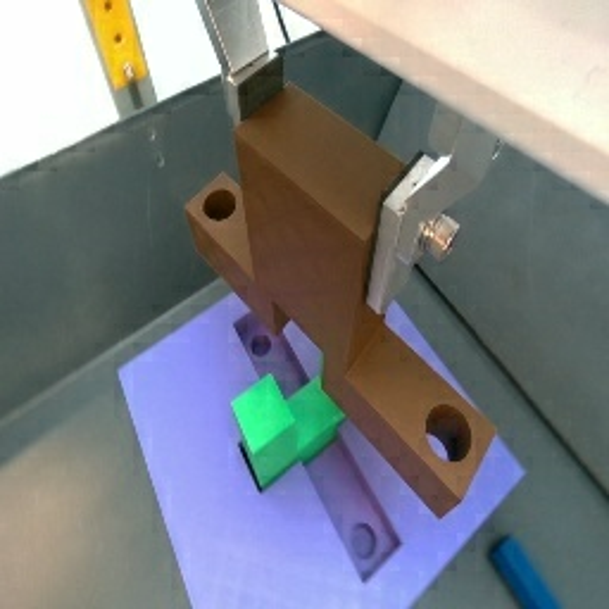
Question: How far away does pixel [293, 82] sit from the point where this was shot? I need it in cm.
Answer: Looks like 36.3 cm.

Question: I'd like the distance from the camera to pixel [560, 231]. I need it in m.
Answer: Pixel [560, 231] sits about 0.326 m away.

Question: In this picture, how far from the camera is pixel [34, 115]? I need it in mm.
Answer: About 348 mm.

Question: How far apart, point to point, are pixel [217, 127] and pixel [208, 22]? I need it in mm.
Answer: It comes to 237 mm.

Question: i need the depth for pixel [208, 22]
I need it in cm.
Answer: It's about 12.1 cm away.

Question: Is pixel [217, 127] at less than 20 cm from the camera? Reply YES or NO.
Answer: NO.

